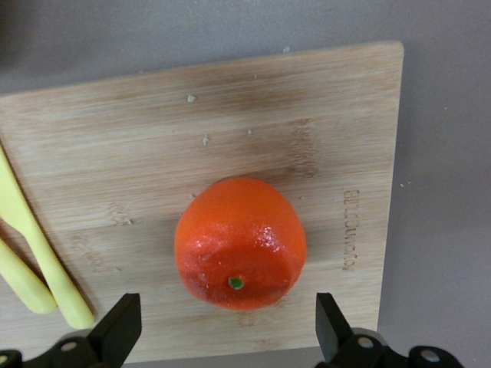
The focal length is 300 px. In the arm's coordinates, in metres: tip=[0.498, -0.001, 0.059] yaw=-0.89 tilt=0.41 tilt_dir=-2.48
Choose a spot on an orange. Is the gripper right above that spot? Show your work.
Orange: at (241, 244)
Going straight down, the gripper lands at: (229, 299)
Offset right in the picture ≈ 0.008 m
Offset up in the picture ≈ 0.043 m
Picture right, in the arm's axes = (cos(yaw), sin(yaw)) = (cos(-0.89), sin(-0.89)) = (0.629, -0.777)
Picture up, in the arm's axes = (-sin(yaw), cos(yaw)) = (0.777, 0.629)
Move = offset right × picture right + offset up × picture up = 0.008 × (0.629, -0.777) + 0.043 × (0.777, 0.629) = (0.038, 0.021) m
Goal = tip + move = (0.498, -0.001) + (0.038, 0.021) = (0.536, 0.020) m
Length of the move = √(0.038² + 0.021²) = 0.043 m
Lined up (within 0.02 m)? 0.043 ≥ 0.02, so no
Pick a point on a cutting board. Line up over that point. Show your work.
Cutting board: at (230, 115)
Going straight down, the gripper lands at: (229, 299)
Offset right in the picture ≈ 0.002 m
Offset up in the picture ≈ 0.090 m
Picture right, in the arm's axes = (cos(yaw), sin(yaw)) = (cos(-0.89), sin(-0.89)) = (0.629, -0.777)
Picture up, in the arm's axes = (-sin(yaw), cos(yaw)) = (0.777, 0.629)
Move = offset right × picture right + offset up × picture up = 0.002 × (0.629, -0.777) + 0.090 × (0.777, 0.629) = (0.071, 0.055) m
Goal = tip + move = (0.498, -0.001) + (0.071, 0.055) = (0.569, 0.054) m
Length of the move = √(0.071² + 0.055²) = 0.090 m
Lined up already (within 0.02 m)? 0.090 ≥ 0.02, so no
